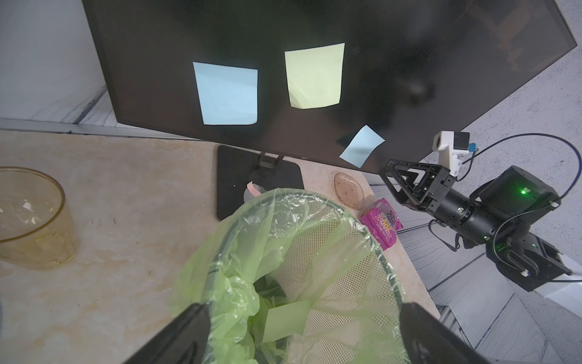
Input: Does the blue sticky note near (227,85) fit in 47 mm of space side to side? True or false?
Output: false
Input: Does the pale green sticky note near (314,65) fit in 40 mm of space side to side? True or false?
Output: false
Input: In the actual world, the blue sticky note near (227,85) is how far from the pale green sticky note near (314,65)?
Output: Close to 115 mm.
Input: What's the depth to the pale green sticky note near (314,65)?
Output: 259 mm.
